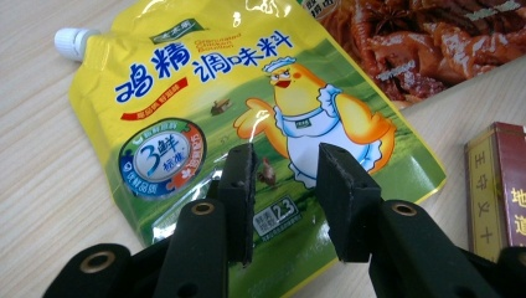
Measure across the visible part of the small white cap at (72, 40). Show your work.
Actual span ~ 2.1 cm
Endpoints: (63, 56), (80, 27)
Apparent span = sqrt((80 - 63)**2 + (56 - 27)**2) = 34 px
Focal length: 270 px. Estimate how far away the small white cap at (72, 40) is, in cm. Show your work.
Distance from the camera = focal length * actual span / apparent span = 270 * 2.1 / 34 = 16.7 cm
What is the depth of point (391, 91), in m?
0.149
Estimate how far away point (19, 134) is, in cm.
15.8
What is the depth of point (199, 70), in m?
0.145
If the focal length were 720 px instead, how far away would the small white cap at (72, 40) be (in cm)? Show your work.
Distance from the camera = focal length * actual span / apparent span = 720 * 2.1 / 34 = 44.5 cm
